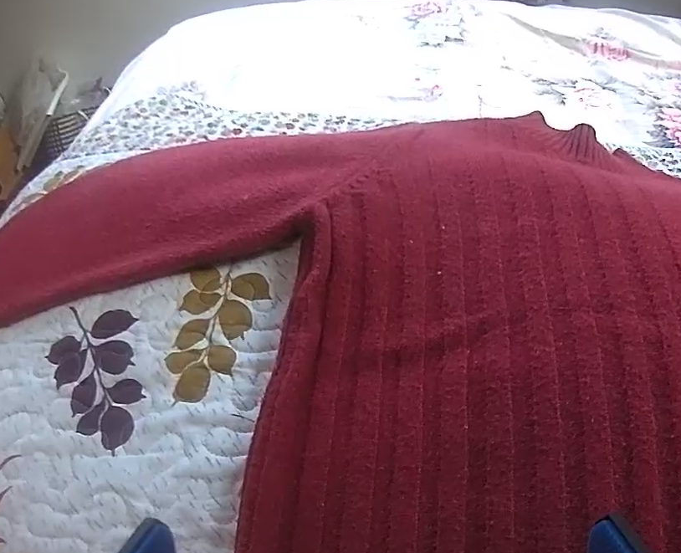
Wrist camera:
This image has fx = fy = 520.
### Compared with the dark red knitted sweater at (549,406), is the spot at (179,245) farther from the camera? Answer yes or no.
Yes.

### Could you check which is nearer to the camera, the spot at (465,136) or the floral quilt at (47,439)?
The floral quilt at (47,439), I think.

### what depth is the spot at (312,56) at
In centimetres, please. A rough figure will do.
Somewhere near 103 centimetres.

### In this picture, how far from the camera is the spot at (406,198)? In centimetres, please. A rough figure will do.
Maybe 34 centimetres.

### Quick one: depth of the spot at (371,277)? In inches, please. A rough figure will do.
Its depth is about 12 inches.

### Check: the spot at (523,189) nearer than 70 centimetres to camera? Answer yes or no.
Yes.

